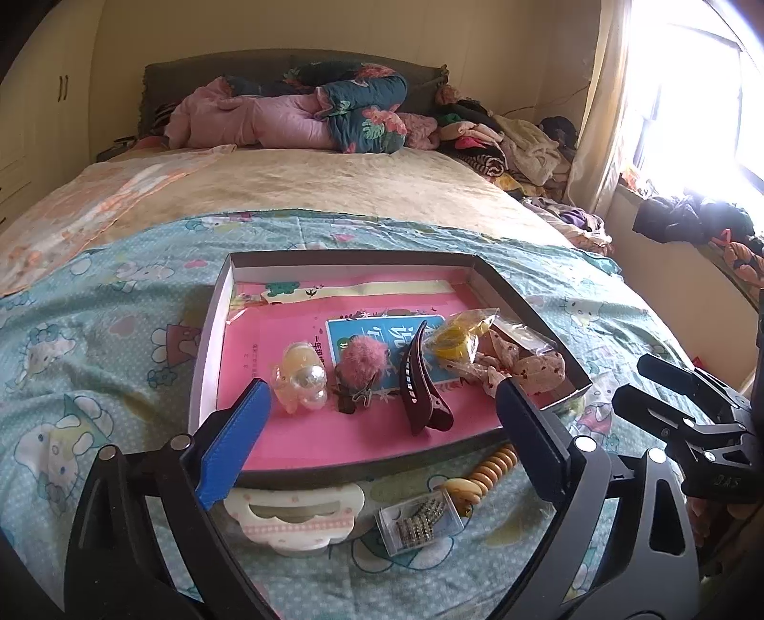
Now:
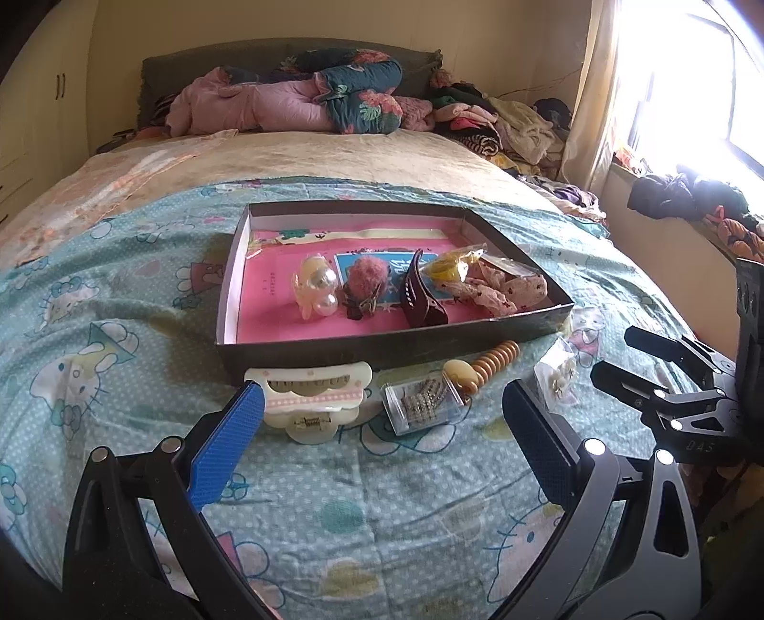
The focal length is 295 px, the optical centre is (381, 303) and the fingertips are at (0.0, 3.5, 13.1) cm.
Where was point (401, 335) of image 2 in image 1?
[398, 457]
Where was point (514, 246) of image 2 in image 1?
[528, 308]
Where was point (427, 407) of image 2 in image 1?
[423, 530]
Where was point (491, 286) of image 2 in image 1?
[503, 366]
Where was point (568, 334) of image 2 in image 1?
[581, 411]
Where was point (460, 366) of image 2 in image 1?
[462, 483]
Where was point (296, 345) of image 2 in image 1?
[279, 473]
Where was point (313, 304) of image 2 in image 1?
[298, 399]
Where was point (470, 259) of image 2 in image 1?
[480, 329]
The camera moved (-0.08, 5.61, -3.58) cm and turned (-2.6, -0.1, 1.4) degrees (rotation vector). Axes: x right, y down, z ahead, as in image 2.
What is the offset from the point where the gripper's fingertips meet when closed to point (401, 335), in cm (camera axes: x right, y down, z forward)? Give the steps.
Same point in image 1: (398, 457)
Lens distortion: too large to triangulate
Estimated depth ~ 18.1 cm
Right of the camera = (x - centre x) * depth / focal length = (401 - 381) * 18.1 / 295 = 1.2 cm
Down from the camera = (y - centre y) * depth / focal length = (335 - 303) * 18.1 / 295 = 2.0 cm
Offset = (right, down, depth) - fingertips = (1.2, 2.0, 18.1) - (0.0, 3.5, 13.1) = (1.2, -1.5, 5.0) cm
Between the fingers? no
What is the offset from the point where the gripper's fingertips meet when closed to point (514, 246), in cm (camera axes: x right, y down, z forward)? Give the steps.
Same point in image 1: (528, 308)
Lens distortion: too large to triangulate
Estimated depth ~ 32.2 cm
Right of the camera ~ 15.9 cm
Down from the camera ~ -6.8 cm
Offset = (right, down, depth) - fingertips = (15.9, -6.8, 32.2) - (0.0, 3.5, 13.1) = (15.9, -10.3, 19.1) cm
Between the fingers? no
